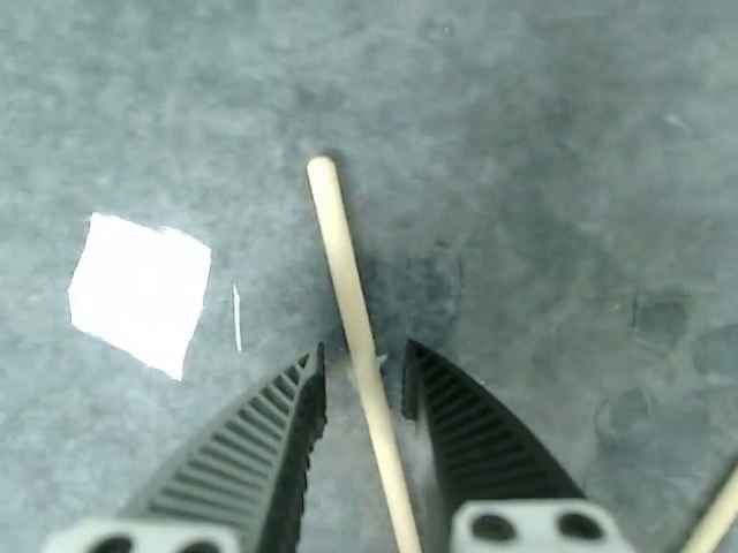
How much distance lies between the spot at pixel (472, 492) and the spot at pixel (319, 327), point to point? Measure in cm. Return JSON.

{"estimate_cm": 5.5}

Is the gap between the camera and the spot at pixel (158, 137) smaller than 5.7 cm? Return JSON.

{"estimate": false}

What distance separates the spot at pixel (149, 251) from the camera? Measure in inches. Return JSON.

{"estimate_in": 4.5}

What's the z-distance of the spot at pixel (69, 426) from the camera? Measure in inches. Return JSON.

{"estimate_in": 5.0}

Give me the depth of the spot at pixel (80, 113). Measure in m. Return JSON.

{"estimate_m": 0.106}

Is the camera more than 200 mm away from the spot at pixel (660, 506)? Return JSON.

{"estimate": false}

